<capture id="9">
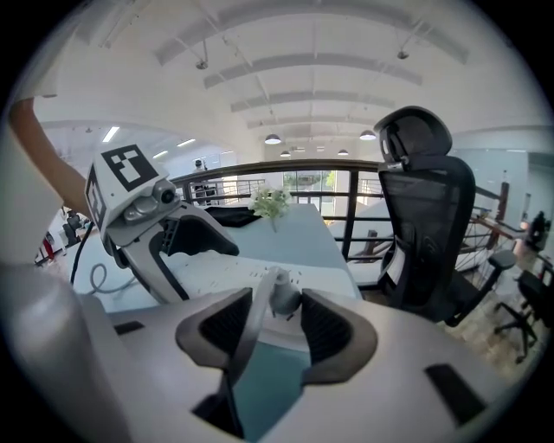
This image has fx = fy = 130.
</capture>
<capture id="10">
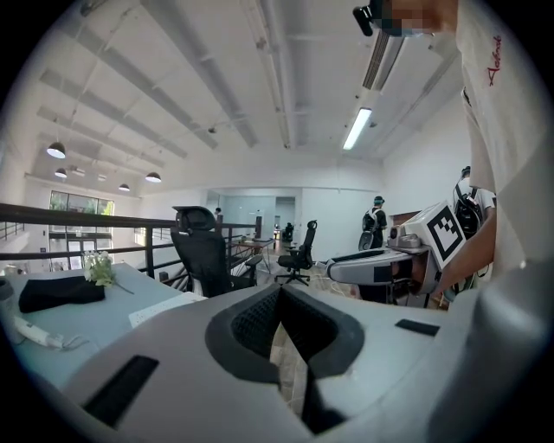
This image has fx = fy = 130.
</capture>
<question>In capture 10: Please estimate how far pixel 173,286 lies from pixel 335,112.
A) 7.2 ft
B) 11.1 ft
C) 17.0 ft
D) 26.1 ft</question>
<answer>C)</answer>
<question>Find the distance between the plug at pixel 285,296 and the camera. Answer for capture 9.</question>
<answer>0.3 ft</answer>
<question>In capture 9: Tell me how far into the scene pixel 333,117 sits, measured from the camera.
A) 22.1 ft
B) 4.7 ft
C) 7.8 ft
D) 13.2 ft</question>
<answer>D)</answer>
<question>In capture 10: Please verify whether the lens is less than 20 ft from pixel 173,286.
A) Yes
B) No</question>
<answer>A)</answer>
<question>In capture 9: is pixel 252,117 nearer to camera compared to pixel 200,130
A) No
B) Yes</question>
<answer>A)</answer>
